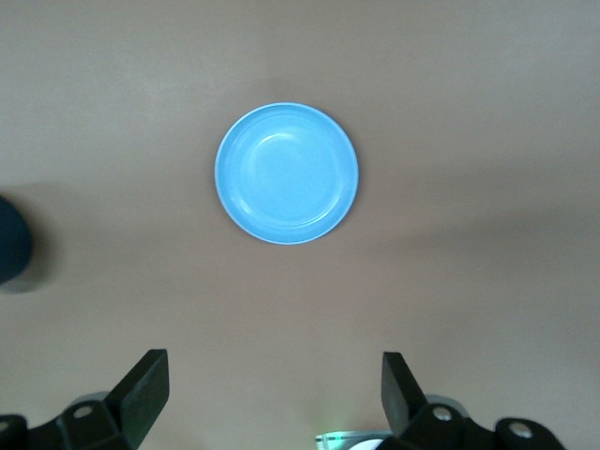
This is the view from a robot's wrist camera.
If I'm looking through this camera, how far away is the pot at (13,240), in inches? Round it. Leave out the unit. 22
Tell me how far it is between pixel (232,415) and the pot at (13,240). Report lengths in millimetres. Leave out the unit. 464
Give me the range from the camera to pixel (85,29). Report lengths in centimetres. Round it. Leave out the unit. 49
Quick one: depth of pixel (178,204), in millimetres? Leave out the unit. 549
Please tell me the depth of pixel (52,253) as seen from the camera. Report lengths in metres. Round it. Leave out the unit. 0.58
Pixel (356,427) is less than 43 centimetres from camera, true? no
